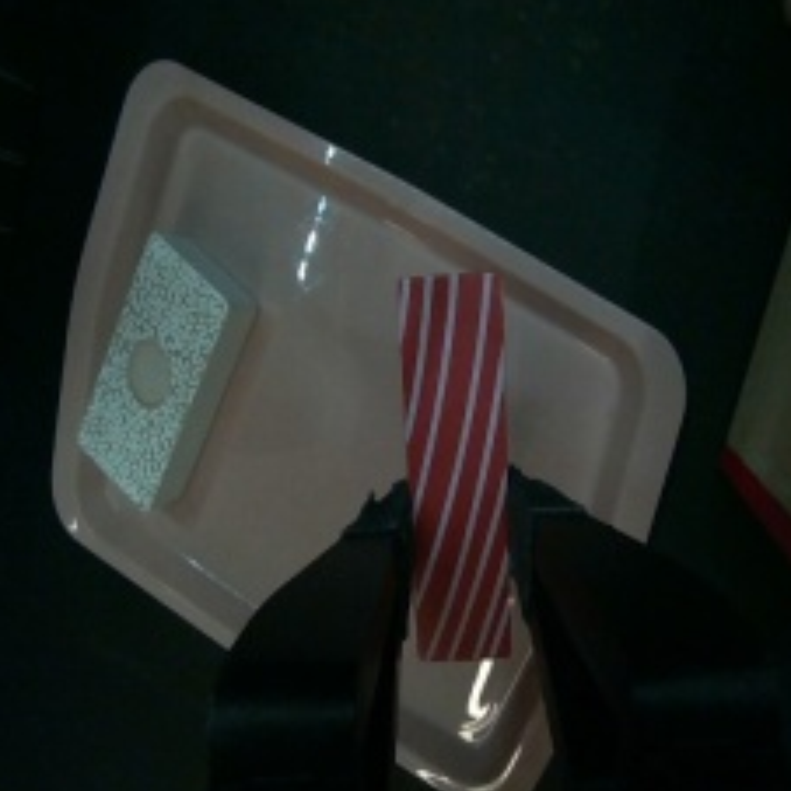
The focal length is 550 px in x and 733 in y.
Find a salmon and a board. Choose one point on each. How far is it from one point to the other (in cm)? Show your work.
Salmon: at (449, 460), depth ~ 13.2 cm
Board: at (264, 204), depth ~ 20.6 cm
Gap in the image plane ~ 9.7 cm
Depth gap = 20.6 - 13.2 = 7.4 cm
Total distance = sqrt(gap in the image plane**2 + depth gap**2) = sqrt(9.7**2 + 7.4**2) = 12.2 cm
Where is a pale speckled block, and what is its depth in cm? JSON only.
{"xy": [159, 355], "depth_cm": 19.6}
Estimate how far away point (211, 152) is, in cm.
20.8
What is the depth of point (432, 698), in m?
0.208
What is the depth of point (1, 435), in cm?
24.3
